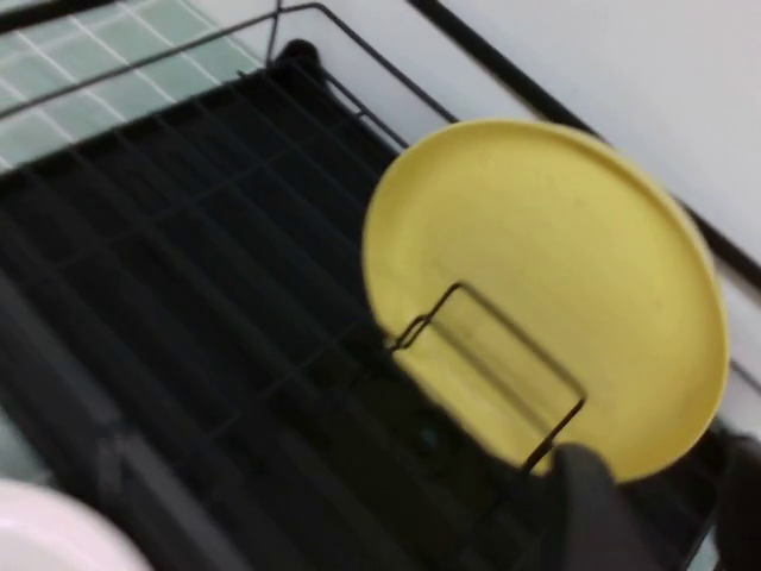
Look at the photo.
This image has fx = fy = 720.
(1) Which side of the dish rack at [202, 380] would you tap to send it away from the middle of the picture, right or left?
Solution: right
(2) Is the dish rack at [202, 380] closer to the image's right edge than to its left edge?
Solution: no
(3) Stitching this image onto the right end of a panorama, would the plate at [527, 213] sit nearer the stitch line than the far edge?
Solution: no
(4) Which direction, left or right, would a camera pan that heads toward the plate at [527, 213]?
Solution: right
